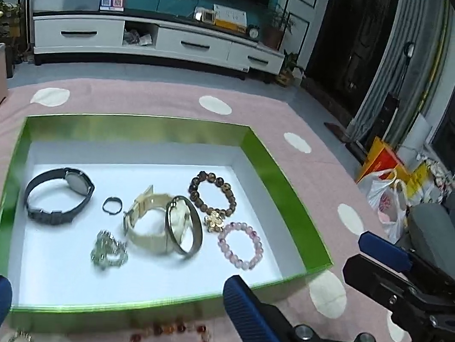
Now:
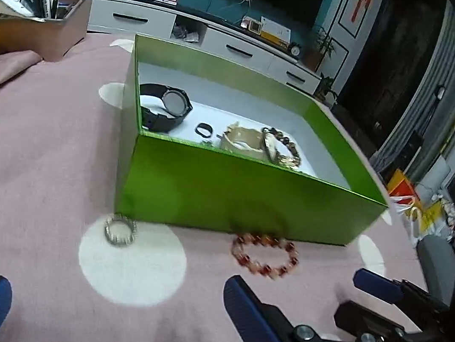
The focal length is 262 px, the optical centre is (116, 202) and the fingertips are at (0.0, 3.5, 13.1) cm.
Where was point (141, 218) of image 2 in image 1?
[40, 331]
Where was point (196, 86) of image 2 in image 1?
[106, 152]
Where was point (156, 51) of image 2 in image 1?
[51, 129]
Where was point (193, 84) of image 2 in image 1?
[102, 151]
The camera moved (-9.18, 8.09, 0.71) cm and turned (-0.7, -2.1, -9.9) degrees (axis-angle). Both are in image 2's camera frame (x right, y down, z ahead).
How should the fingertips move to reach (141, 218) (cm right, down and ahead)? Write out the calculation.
In image 1: (40, 331)
Lens distortion: too large to triangulate
Depth ~ 18.3 cm
Right of the camera = (x - centre x) * depth / focal length = (141 - 116) * 18.3 / 262 = 1.7 cm
Down from the camera = (y - centre y) * depth / focal length = (218 - 202) * 18.3 / 262 = 1.1 cm
From the fingertips = (right, down, depth) - fingertips = (1.7, 1.1, 18.3) - (0.0, 3.5, 13.1) = (1.7, -2.4, 5.2) cm
Between the fingers? no
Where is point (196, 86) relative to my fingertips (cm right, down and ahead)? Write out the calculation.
In image 1: (106, 152)
Lens distortion: too large to triangulate
Depth ~ 29.8 cm
Right of the camera ~ 10.2 cm
Down from the camera ~ -14.7 cm
From the fingertips = (right, down, depth) - fingertips = (10.2, -14.7, 29.8) - (0.0, 3.5, 13.1) = (10.2, -18.2, 16.7) cm
Between the fingers? no
